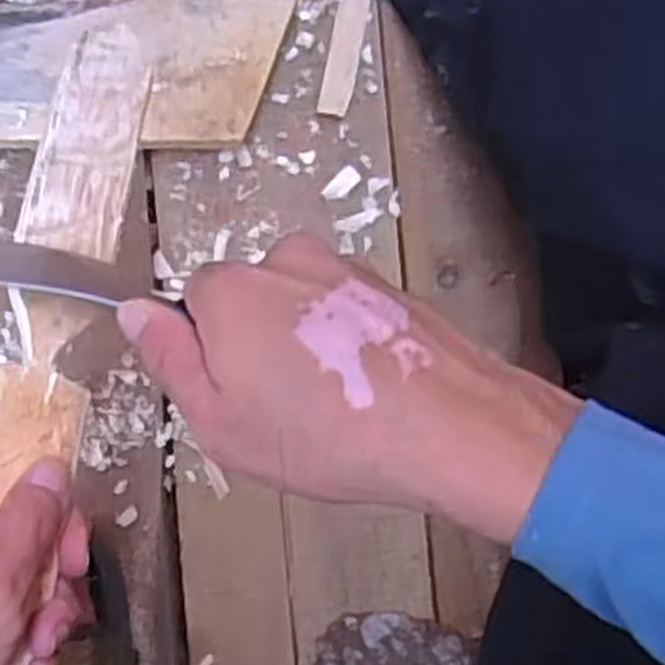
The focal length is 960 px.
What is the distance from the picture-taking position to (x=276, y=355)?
0.302 m

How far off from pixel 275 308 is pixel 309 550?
0.953 ft

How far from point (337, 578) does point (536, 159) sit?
0.859ft

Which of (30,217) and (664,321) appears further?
(664,321)

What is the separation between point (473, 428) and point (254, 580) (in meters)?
0.312

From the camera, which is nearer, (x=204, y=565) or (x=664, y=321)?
(x=664, y=321)

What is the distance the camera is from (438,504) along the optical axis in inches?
11.31

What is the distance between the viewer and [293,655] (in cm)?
55.6

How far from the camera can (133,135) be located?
0.395 meters

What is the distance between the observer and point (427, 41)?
595 millimetres

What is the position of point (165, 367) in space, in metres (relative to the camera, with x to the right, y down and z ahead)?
(-0.057, 0.012, 0.326)

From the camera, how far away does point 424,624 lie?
56.6cm

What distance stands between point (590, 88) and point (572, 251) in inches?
3.23

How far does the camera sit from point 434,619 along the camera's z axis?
56.9 cm

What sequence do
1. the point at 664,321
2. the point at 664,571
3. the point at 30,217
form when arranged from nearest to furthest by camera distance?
the point at 664,571
the point at 30,217
the point at 664,321

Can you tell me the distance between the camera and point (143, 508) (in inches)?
21.73

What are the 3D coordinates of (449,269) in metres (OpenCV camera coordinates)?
(0.071, -0.038, 0.605)

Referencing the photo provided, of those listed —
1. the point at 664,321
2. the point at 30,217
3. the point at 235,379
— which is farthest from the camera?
the point at 664,321

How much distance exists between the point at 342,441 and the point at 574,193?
0.891 ft

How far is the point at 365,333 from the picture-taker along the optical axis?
0.304 metres

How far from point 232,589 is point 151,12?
341mm

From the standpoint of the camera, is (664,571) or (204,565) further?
(204,565)

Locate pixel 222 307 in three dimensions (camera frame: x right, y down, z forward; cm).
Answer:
(-3.6, -0.8, 31.7)
